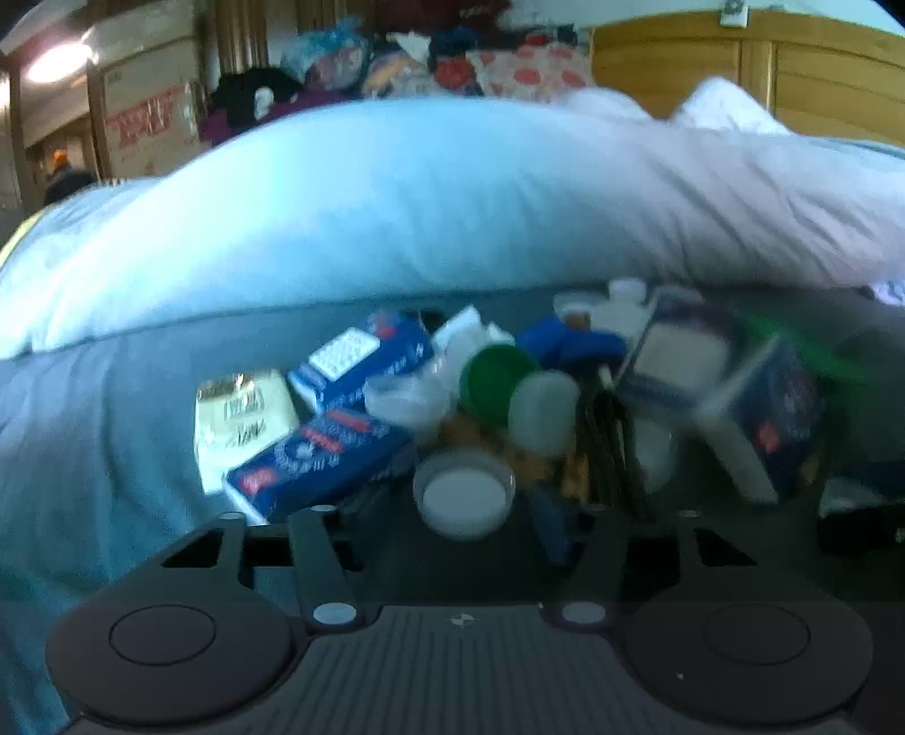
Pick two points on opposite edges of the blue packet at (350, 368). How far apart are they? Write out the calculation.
True size ~ 7.9 cm
Opposite edges: (302, 399), (421, 324)
Size in the image = sqrt((421 - 302)**2 + (399 - 324)**2) = 141 px
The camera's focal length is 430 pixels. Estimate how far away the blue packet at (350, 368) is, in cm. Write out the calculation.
Distance = focal length * true size / size in the image = 430 * 7.9 / 141 = 24.1 cm
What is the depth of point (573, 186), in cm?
36.0
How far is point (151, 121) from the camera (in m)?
1.008
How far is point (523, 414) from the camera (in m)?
0.179
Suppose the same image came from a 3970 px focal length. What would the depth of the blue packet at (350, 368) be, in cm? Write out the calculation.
Distance = focal length * true size / size in the image = 3970 * 7.9 / 141 = 222.4 cm
